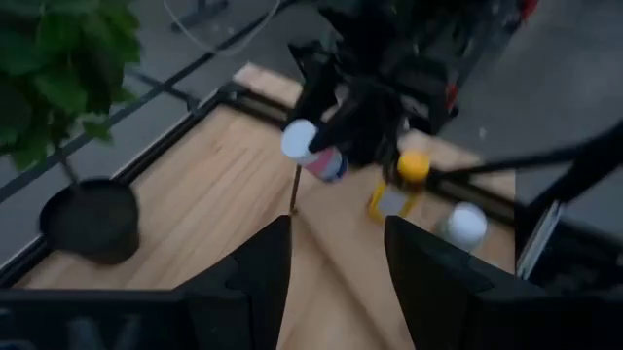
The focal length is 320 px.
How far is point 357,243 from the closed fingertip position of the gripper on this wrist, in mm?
436

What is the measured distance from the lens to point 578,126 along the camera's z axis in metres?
2.528

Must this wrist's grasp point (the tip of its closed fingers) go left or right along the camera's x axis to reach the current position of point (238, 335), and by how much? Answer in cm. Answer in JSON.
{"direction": "left", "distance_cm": 2.2}

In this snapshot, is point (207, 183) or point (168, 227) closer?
point (168, 227)

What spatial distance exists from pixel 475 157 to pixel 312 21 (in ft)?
8.823

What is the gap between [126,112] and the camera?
189.1 centimetres

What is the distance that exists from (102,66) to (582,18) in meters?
5.676

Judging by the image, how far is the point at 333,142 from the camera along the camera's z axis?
0.915 ft

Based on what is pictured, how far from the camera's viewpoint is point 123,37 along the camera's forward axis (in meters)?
0.251

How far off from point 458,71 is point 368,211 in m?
2.001

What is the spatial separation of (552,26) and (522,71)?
1486mm

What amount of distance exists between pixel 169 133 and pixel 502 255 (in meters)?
0.715

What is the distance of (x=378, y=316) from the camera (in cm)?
45.9

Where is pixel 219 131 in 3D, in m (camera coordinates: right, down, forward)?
(-0.211, -0.104, 0.708)

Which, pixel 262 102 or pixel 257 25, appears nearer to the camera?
pixel 262 102

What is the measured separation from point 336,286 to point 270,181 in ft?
0.803

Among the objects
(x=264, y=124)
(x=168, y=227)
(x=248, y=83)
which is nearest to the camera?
(x=168, y=227)

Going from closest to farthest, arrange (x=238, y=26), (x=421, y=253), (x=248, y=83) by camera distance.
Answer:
1. (x=421, y=253)
2. (x=248, y=83)
3. (x=238, y=26)

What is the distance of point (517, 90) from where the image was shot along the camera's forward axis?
2738 millimetres

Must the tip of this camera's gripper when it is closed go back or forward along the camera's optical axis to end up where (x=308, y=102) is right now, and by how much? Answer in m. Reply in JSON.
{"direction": "forward", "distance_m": 0.191}

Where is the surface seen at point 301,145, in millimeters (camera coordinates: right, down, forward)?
(-11, -30, 287)

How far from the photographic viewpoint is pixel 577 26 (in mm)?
3901

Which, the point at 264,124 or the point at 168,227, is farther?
the point at 264,124

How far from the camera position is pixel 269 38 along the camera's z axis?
270.4 centimetres

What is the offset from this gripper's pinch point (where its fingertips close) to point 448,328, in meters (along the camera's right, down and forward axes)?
(0.019, 0.014, -0.041)

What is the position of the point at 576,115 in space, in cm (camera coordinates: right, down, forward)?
(223.2, -53.4, 264.4)

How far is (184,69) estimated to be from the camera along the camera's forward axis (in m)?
2.233
